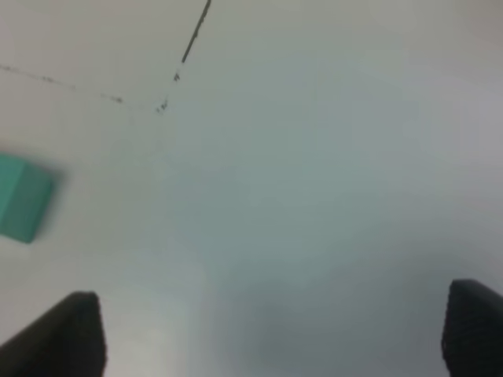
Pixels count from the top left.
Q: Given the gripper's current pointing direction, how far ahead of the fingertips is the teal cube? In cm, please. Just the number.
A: 13.5
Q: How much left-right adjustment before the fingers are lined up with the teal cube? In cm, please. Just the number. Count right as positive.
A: -11.6
